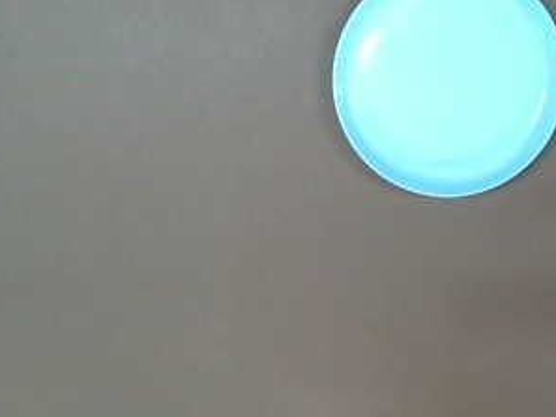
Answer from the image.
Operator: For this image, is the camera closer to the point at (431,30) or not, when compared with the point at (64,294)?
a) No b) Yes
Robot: b
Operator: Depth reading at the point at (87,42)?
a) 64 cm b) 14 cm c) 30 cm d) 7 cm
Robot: a
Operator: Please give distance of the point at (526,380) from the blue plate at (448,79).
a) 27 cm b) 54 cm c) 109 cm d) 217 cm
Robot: a
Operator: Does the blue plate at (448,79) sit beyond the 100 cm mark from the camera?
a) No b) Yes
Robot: a
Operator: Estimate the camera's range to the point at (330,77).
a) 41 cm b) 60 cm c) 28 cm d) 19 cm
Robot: b
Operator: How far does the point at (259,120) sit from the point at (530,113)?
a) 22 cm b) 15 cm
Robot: a
